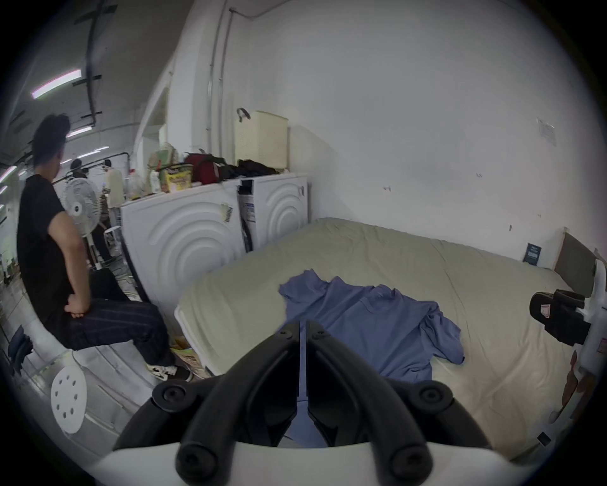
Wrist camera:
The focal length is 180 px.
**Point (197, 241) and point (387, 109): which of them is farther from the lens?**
Point (387, 109) is further away.

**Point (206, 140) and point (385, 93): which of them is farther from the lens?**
Point (206, 140) is further away.

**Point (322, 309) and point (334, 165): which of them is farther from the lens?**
Point (334, 165) is further away.

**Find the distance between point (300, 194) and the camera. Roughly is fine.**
Somewhere near 1.32 m.

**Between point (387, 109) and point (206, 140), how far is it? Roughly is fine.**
Best guess: 1.58 m.

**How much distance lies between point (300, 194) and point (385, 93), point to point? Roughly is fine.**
Looks like 0.99 m.

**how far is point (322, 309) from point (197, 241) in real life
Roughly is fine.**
Roughly 0.60 m in a straight line.

